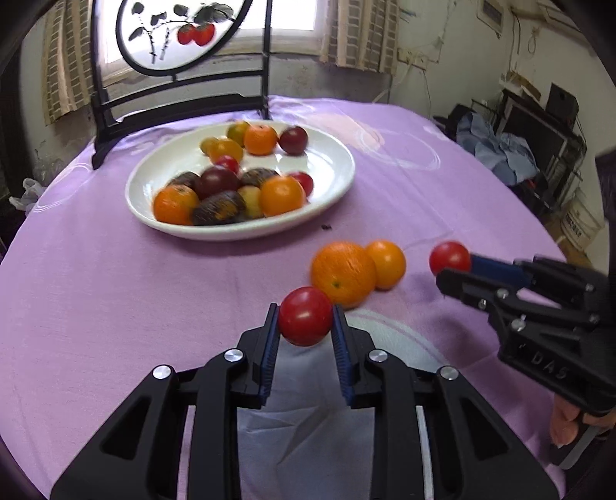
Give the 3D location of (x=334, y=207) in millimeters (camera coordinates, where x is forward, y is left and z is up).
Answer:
(235, -30, 47)

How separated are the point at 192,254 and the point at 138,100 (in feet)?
3.48

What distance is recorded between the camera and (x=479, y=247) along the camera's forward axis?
21.5 cm

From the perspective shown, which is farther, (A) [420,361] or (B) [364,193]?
(B) [364,193]

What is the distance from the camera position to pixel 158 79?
0.65 m

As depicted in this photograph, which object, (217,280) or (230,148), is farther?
(230,148)

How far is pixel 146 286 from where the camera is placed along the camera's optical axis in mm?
156

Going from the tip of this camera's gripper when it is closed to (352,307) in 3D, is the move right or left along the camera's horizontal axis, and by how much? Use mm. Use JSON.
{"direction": "right", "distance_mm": 34}

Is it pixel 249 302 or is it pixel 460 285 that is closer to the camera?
pixel 460 285

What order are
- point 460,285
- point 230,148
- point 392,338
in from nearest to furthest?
point 460,285 → point 392,338 → point 230,148

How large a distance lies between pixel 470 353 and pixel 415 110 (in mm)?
1293

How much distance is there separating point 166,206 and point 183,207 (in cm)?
1.4

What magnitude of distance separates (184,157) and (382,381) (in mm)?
326

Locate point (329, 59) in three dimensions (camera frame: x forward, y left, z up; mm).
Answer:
(702, -99, 767)

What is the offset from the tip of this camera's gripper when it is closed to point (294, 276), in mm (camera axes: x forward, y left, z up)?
(45, 7, 18)

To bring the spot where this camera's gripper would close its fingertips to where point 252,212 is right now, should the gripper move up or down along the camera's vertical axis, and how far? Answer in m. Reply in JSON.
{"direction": "up", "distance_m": 0.068}

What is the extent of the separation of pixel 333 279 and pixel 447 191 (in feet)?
0.82

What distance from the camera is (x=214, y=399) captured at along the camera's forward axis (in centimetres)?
5.4

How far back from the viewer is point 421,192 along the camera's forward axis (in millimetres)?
272

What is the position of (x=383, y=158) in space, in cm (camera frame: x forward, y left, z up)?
(31.8, -11.6, 14.1)

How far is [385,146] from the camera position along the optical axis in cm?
34.4

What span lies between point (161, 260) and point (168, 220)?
37 mm

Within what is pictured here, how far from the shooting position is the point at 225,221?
0.15 m

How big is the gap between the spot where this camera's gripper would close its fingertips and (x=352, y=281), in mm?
36

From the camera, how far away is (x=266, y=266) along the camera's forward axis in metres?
0.18

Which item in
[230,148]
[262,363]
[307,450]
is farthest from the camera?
[230,148]

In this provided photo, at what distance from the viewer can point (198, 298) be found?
156mm
